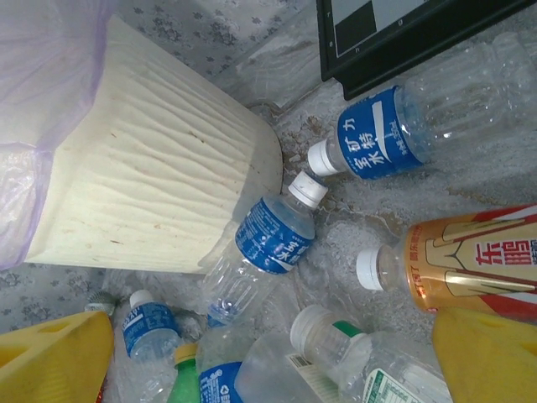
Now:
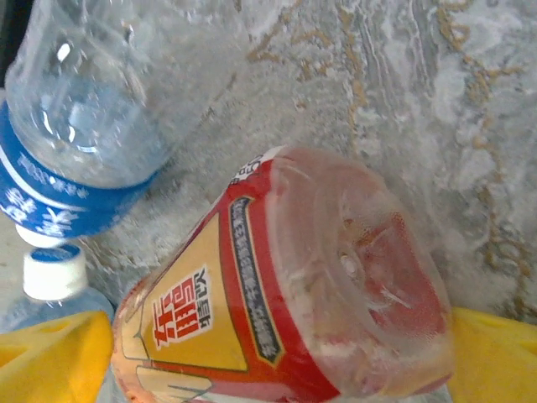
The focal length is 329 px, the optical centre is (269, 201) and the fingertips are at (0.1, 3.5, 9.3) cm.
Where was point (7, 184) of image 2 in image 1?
[367, 130]
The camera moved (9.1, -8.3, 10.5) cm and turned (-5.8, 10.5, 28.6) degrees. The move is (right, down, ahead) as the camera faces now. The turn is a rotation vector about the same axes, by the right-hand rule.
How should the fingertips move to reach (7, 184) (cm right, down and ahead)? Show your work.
Match in image 1: (367, 130)
Lens distortion: small
Without the rotation = (367, 130) rotated by (5.8, -10.5, -28.6) degrees = (255, 74)
Disparity in x = 255 - 7 = 248 px
Pixels from centre = 255 - 269 = -14 px
Depth = (focal length * move right - pixels from centre * move ahead) / disparity = (329 * 9.1 - (-14) * 10.5) / 248 = (2993.9 - (-147)) / 248 = 3140.9 / 248 = 12.7 cm
Right of the camera ≈ -10.3 cm
Down from the camera ≈ -0.7 cm
From the fingertips = (right, down, depth) - fingertips = (-10.3, -0.7, 12.7) - (0.1, 3.5, 9.3) = (-10.4, -4.2, 3.4) cm
Between the fingers? no
